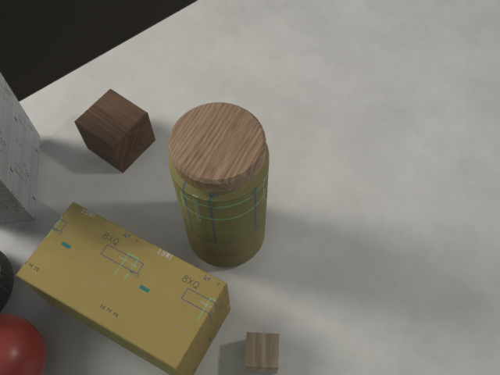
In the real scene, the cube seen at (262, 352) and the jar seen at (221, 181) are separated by 14.8 centimetres, point to point.
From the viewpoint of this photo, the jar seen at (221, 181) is 32.3 centimetres away.
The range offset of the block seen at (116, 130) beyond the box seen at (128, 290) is 9.4 centimetres.
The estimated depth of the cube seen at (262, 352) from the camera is 39.5 centimetres.
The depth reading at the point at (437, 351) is 42.0 centimetres.
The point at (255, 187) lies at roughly 34.4 centimetres from the camera.
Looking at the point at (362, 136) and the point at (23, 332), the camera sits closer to the point at (23, 332).
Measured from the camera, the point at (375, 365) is 41.5 centimetres away.
